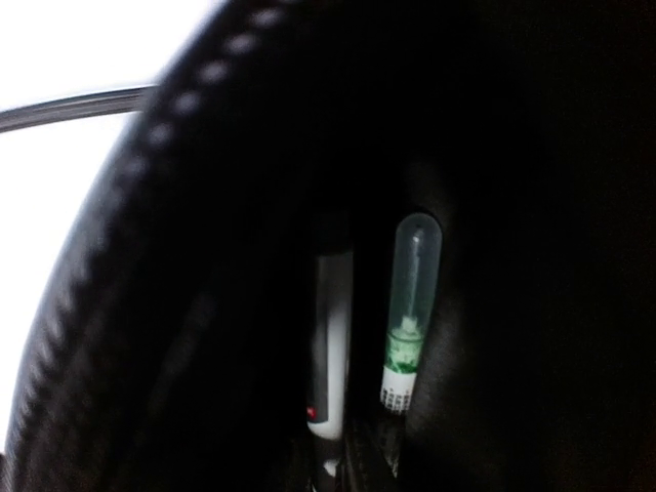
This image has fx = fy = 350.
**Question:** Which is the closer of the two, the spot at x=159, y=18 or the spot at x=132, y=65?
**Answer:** spot at x=159, y=18

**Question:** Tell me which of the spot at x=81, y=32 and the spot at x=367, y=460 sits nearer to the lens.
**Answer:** spot at x=367, y=460

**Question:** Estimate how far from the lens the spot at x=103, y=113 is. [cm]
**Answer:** 49.0

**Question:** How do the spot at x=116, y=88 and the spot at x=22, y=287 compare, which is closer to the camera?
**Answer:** spot at x=22, y=287

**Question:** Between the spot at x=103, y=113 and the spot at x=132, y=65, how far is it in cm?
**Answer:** 10.5

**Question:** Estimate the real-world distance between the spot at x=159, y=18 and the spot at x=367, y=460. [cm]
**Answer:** 52.2

